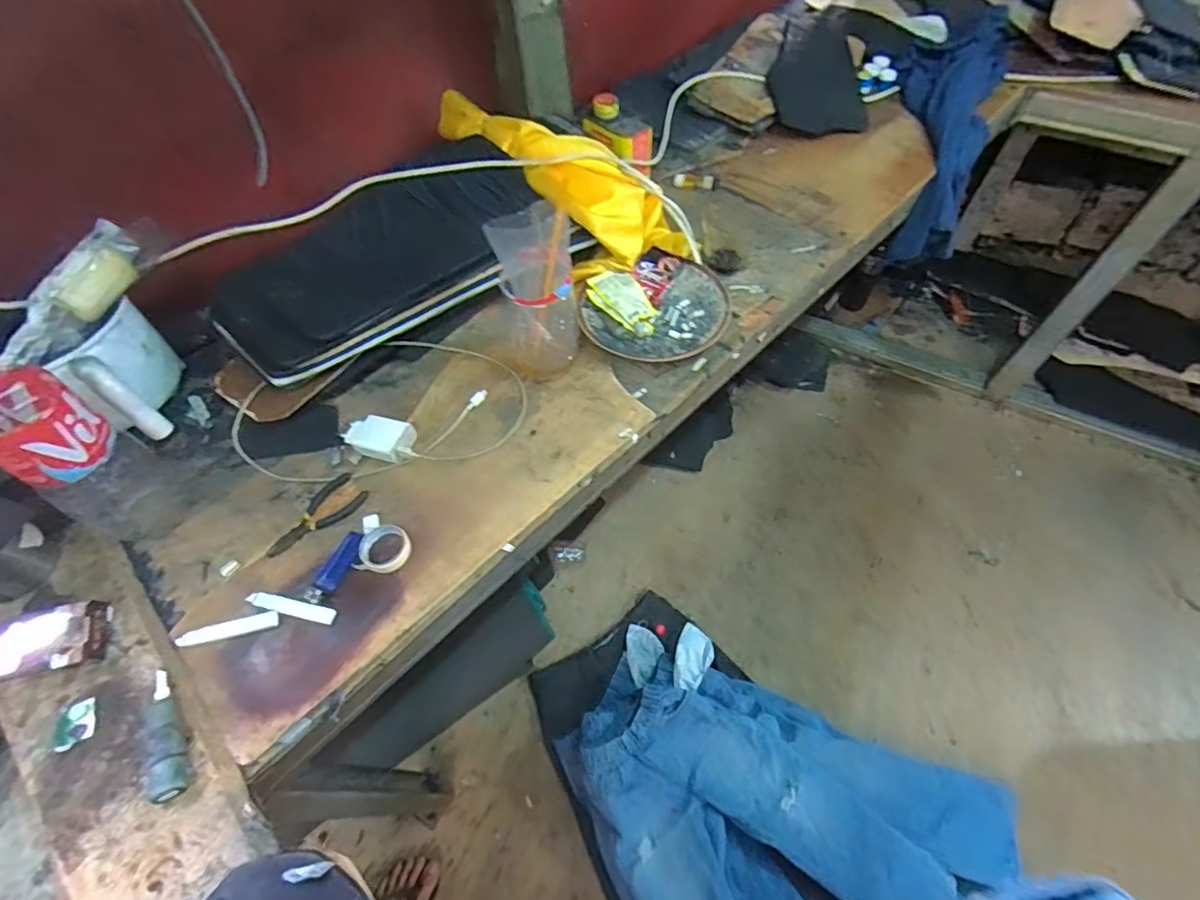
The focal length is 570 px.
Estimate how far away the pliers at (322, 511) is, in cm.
63.5
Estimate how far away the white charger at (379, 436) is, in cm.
67.7
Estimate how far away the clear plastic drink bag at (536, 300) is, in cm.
68.2
